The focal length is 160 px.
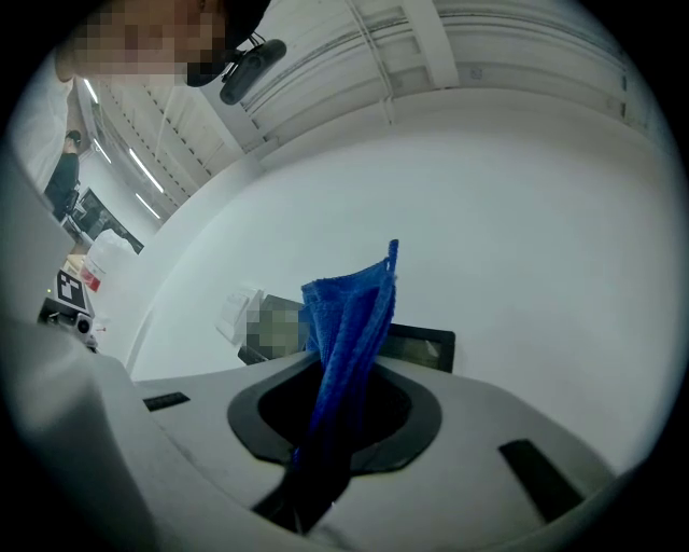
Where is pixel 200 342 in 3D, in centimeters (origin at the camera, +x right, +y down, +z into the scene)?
(-26.2, 12.4, 22.5)

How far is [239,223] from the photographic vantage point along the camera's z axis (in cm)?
50.3

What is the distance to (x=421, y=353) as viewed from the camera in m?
0.097

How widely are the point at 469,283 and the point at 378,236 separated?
0.111 m

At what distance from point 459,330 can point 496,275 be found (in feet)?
0.186

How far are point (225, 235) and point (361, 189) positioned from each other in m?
0.519

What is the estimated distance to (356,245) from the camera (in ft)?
0.646

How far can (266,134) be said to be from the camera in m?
1.274

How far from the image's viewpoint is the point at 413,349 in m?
0.100

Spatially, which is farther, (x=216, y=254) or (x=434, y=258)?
(x=216, y=254)

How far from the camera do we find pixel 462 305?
0.349ft

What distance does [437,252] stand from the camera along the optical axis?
5.54 inches

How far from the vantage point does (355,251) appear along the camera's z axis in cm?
19.1

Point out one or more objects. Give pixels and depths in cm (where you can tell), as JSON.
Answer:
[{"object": "panel", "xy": [421, 347], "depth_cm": 9.9}, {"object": "cloth", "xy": [350, 314]}]

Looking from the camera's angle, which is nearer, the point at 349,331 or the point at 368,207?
the point at 349,331

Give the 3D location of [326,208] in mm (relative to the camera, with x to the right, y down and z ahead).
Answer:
(-34, -121, 287)

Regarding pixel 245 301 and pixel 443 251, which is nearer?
pixel 443 251

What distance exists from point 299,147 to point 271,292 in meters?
1.206
